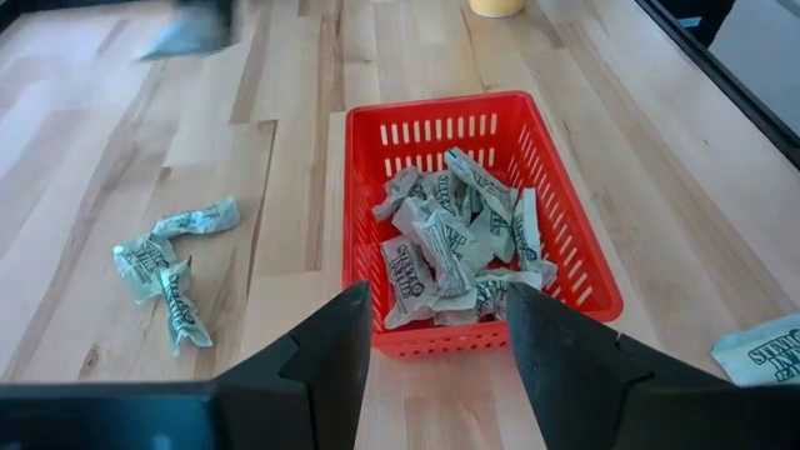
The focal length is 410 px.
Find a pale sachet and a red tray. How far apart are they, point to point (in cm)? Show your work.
Pale sachet: at (215, 219), depth: about 26.6 cm
Red tray: at (401, 135), depth: about 26.1 cm
Gap across the image: about 13.4 cm
Depth gap = 26.6 - 26.1 = 0.5 cm
Straight-line distance = sqrt(gap across the image^2 + depth gap^2) = sqrt(13.4^2 + 0.5^2) = 13.4 cm
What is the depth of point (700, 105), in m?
0.323
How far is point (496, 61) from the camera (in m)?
0.379
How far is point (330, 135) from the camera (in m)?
0.327
